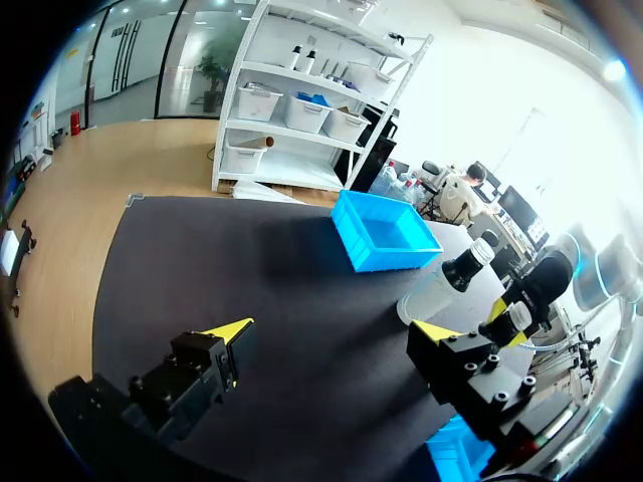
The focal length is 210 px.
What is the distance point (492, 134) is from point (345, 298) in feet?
10.807

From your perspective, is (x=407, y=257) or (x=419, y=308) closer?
(x=419, y=308)

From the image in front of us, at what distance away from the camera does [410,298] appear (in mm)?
346

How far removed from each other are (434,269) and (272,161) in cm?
162.4

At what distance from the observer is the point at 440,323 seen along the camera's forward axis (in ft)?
1.283

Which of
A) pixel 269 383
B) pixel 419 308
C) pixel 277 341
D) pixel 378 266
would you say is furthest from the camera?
pixel 378 266

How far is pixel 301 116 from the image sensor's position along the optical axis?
1221 millimetres

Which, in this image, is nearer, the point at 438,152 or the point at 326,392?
the point at 326,392

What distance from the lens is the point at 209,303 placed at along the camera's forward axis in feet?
0.803

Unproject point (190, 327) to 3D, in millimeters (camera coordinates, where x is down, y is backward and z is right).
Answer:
(105, -210, -178)

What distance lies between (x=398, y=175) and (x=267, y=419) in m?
2.513

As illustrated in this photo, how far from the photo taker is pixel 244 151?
128.0cm

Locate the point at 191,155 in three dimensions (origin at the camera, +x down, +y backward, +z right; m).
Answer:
(-0.888, -1.617, -1.377)

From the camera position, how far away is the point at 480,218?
6.980 ft

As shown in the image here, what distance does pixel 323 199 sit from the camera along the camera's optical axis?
6.140 feet

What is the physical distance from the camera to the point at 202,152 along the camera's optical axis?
1.704 metres

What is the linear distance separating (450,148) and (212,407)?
3.027 m

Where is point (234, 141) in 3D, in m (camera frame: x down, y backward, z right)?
(-0.853, -1.456, -0.790)

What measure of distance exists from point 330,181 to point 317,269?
5.312ft

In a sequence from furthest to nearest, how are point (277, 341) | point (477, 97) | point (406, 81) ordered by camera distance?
point (477, 97) > point (406, 81) > point (277, 341)

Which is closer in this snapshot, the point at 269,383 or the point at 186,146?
the point at 269,383

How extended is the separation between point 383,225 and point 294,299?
32.9 centimetres

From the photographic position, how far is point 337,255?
407mm
